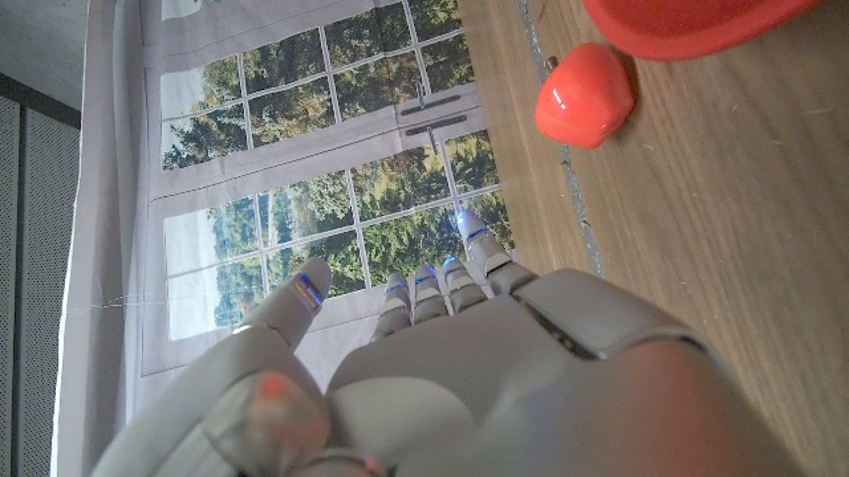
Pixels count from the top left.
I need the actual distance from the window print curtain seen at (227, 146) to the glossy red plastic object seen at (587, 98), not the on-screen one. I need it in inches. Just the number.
27.3

